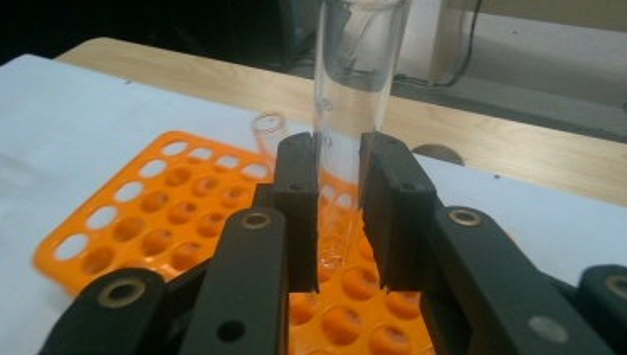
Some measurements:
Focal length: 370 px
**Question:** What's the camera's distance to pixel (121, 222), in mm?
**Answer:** 216

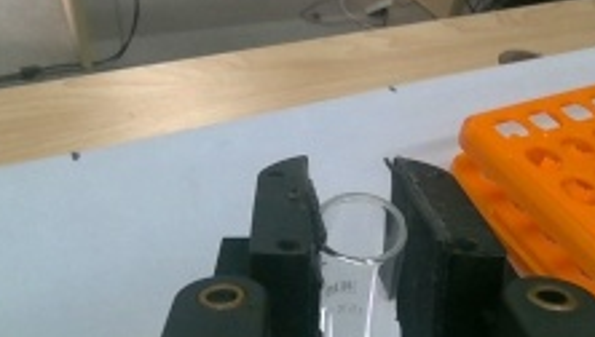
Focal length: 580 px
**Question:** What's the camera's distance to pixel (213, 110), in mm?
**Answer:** 378

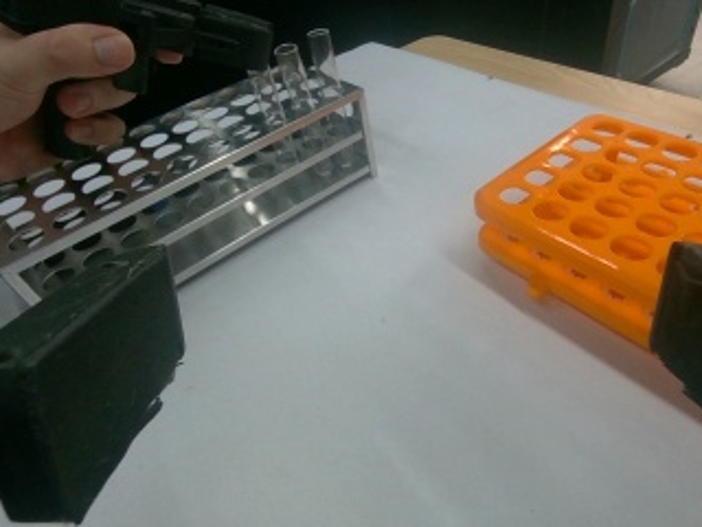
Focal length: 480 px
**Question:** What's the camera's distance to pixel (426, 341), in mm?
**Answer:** 259

